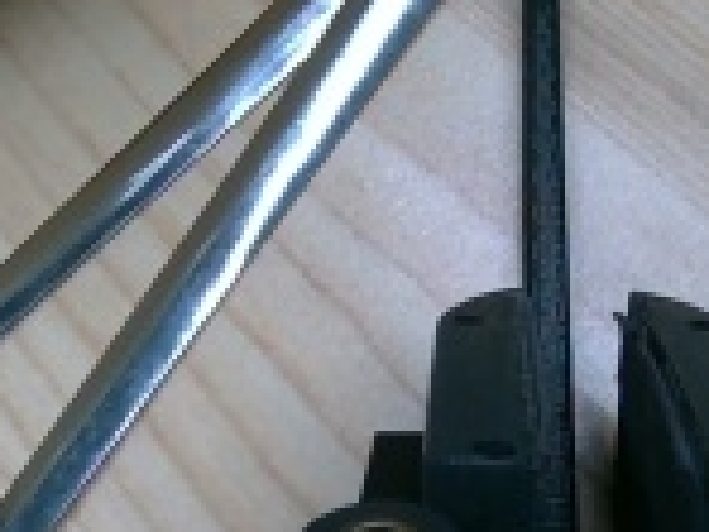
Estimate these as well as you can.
(1) What distance separates the surface at (294,150) from the surface at (361,141)?
Solution: ~0.3 inches
(2) depth from camera for the surface at (217,342)
Solution: ~4.7 inches
(3) Guess how far the surface at (69,376) is from the lens.
Solution: ~4.7 inches
(4) i need the depth for the surface at (361,141)
Solution: ~5.1 inches
(5) Is the surface at (519,31) more than 9 inches from where the picture was taken? (Y/N)
Solution: N
(6) Where along the depth axis is the surface at (615,160), counting from the camera?
Solution: ~4.9 inches
